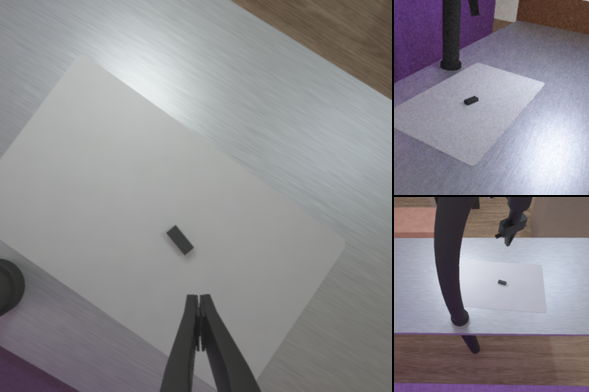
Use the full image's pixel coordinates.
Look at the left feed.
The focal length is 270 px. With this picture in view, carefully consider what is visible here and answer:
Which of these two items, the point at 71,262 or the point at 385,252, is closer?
the point at 71,262

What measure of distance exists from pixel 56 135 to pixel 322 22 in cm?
135.3

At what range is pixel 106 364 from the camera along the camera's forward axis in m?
0.433

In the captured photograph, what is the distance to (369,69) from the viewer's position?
4.169 ft

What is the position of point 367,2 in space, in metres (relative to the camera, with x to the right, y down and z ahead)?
(0.793, -0.898, 1.278)

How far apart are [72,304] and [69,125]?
296 millimetres

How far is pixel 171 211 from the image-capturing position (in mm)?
446

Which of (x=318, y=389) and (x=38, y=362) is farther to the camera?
(x=318, y=389)

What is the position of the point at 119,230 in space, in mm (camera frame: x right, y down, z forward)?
(-128, 57, 439)

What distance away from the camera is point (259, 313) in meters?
0.454

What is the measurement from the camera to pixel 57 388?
669 mm

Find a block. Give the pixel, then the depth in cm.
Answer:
(180,239), 43.2 cm

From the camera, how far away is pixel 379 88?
1.272 metres

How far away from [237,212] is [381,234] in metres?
0.253

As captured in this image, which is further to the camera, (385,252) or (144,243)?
(385,252)

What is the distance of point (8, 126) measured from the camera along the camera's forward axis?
1.410ft

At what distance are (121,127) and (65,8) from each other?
0.223 meters

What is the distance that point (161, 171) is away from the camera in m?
0.447
